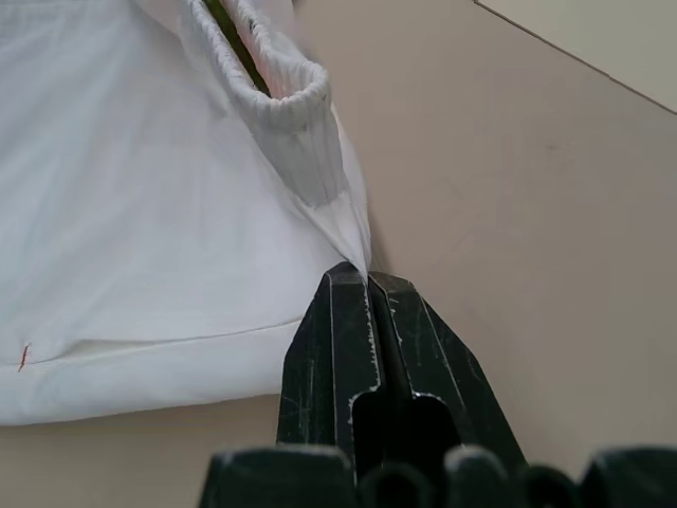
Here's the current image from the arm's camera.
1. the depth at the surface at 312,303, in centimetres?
That's 7.4 cm.
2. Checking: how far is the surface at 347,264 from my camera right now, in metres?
It's roughly 0.087 m from the lens.
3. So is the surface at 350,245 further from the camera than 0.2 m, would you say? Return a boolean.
False
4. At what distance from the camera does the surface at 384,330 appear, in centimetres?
I'd estimate 7.0 cm.
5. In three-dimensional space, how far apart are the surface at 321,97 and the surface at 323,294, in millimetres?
Best guess: 37 mm.
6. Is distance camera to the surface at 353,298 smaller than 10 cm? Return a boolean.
True
